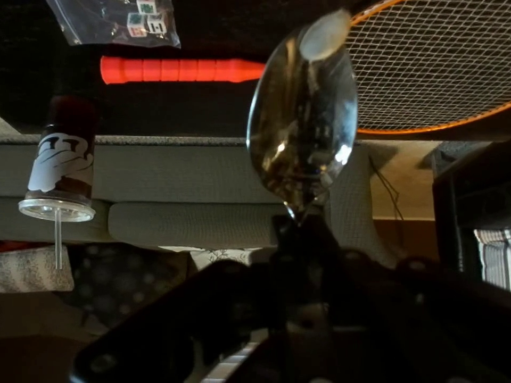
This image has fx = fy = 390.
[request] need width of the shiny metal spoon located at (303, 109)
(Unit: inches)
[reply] 1.6 inches
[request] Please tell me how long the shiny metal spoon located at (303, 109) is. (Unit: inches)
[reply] 2.9 inches
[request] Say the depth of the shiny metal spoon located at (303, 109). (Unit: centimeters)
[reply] 15.0 centimeters
